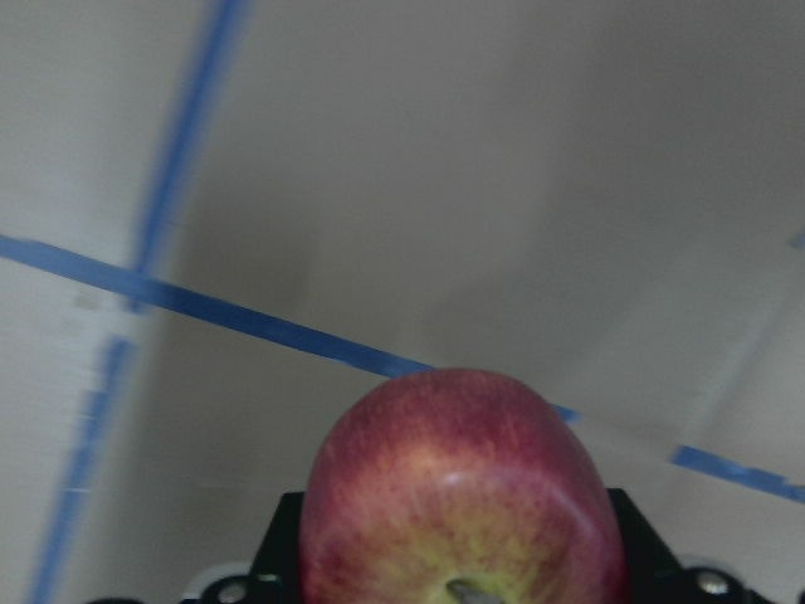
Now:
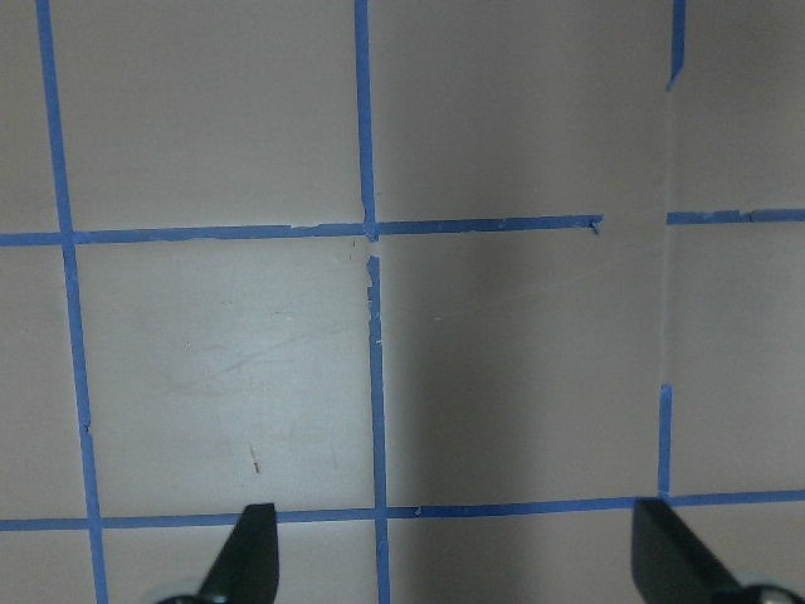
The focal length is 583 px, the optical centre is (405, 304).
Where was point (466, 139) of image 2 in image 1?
[350, 163]
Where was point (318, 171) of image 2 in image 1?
[5, 104]
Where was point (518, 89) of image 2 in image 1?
[493, 108]
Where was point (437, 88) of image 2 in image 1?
[327, 32]
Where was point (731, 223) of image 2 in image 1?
[743, 482]
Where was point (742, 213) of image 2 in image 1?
[767, 473]
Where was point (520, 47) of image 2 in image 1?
[531, 20]
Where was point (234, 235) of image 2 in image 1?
out of view
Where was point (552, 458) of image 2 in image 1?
out of view
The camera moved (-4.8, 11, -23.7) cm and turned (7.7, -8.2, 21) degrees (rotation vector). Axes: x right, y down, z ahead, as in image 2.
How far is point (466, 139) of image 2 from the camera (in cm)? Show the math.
Match in image 1: (350, 163)
Lens distortion: small
Without the rotation = (350, 163) rotated by (-7.7, 8.2, -21) degrees = (401, 256)
Shift in y = 256 - 139 = 117 px
Pixels from centre = 256 - 304 = -48 px
Depth = (focal length * move down - pixels from centre * move ahead) / shift = (583 * 11 - (-48) * (-23.7)) / 117 = (6413 - 1137.6) / 117 = 5275.4 / 117 = 45.1 cm
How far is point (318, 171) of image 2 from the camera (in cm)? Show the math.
Match in image 1: (5, 104)
Lens distortion: small
Without the rotation = (5, 104) rotated by (-7.7, 8.2, -21) degrees = (96, 324)
Shift in x = 96 - 318 = -222 px
Pixels from centre = 96 - 405 = -309 px
Depth = (focal length * move right - pixels from centre * move ahead) / shift = (583 * (-4.8) - (-309) * (-23.7)) / (-222) = (-2798.4 - 7323.3) / (-222) = -10121.7 / (-222) = 45.6 cm
